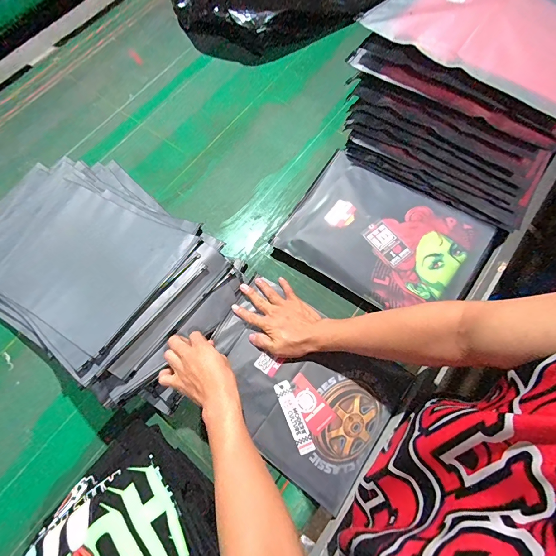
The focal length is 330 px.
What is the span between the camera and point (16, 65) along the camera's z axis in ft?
3.111

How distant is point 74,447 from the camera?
1.870 ft

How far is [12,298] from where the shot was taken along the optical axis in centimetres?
62.1

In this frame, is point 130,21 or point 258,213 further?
point 130,21

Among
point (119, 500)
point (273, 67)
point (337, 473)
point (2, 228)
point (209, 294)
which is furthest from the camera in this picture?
point (273, 67)

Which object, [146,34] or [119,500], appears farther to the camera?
[146,34]

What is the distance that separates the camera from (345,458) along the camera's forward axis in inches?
20.55

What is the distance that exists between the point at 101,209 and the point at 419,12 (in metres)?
0.663

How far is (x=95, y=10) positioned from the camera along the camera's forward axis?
997 millimetres

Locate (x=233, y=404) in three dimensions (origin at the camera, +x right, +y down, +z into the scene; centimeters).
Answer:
(-6.2, 17.9, 46.3)

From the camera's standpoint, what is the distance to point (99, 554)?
394 millimetres

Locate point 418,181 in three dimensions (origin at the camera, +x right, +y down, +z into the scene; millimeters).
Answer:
(272, -187, 635)

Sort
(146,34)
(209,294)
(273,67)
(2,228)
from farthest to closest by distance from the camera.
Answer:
1. (146,34)
2. (273,67)
3. (2,228)
4. (209,294)

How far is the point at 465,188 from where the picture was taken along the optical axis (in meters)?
0.596

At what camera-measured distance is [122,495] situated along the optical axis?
0.419m

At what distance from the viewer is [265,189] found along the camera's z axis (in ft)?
2.362

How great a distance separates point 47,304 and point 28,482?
0.300m

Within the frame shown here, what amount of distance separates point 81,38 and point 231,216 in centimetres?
80.9

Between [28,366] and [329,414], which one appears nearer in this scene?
[329,414]

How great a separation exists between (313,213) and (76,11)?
101.4 cm

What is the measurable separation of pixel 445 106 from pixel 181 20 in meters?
0.842

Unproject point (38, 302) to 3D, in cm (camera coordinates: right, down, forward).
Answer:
(-44.9, 4.5, 61.6)

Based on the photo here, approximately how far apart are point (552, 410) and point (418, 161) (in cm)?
49.2
